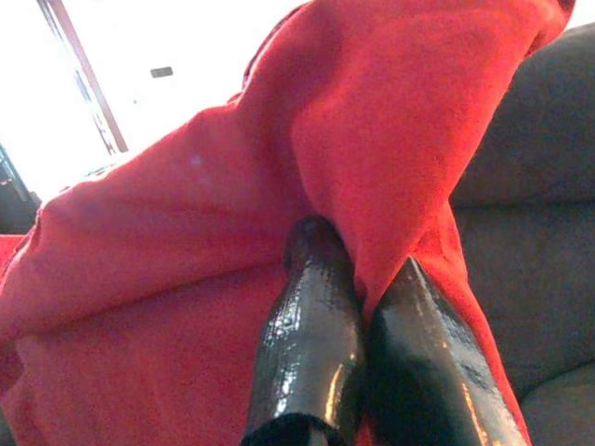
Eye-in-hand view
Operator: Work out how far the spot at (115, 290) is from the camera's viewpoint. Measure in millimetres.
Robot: Around 112 mm.
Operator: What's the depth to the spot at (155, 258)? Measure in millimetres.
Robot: It's about 109 mm away.
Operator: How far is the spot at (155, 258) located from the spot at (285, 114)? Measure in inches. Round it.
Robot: That's roughly 2 in.
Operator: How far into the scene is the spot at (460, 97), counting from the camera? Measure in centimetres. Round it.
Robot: Close to 6 cm.
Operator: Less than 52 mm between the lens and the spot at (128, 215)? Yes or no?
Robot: No
